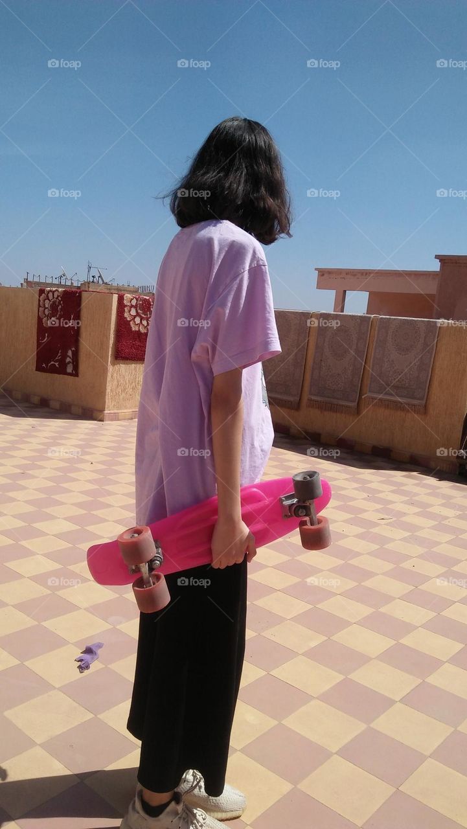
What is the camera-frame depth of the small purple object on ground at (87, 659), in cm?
207.8
